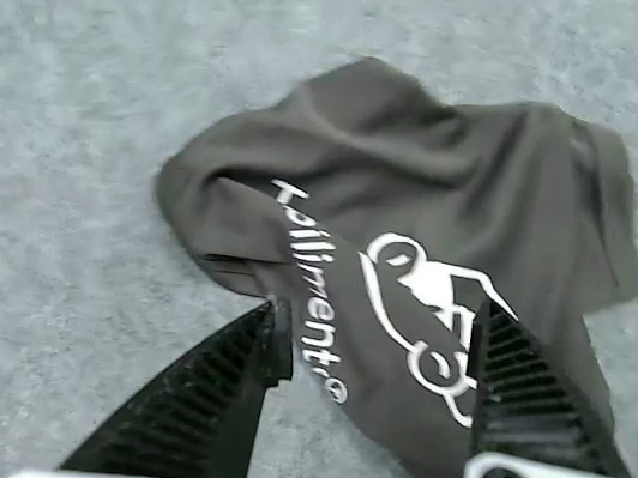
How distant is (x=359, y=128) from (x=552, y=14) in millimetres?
134

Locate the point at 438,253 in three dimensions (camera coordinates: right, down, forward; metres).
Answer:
(0.061, 0.007, 0.278)

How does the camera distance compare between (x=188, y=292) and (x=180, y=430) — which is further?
(x=188, y=292)

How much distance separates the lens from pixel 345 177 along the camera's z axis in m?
0.274

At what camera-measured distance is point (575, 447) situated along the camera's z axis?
8.1 cm

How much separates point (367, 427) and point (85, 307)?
0.154m

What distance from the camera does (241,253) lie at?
0.270 meters

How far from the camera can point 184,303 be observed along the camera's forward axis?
10.91 inches

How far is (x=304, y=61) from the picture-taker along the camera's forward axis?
0.944 feet

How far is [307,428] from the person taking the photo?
0.283 meters

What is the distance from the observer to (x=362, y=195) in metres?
0.278

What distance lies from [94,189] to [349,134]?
0.432 ft

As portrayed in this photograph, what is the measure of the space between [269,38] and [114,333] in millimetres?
172

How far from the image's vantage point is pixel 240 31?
0.933ft

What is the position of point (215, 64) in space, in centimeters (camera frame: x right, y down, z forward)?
(-5.4, -9.2, 28.3)

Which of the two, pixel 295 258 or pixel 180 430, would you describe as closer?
pixel 180 430

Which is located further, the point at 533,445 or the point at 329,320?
the point at 329,320

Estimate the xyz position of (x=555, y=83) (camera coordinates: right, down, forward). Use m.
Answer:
(0.132, -0.087, 0.304)

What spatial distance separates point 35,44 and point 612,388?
352 millimetres

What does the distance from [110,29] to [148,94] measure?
38 mm

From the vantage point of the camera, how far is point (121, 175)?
0.275 m
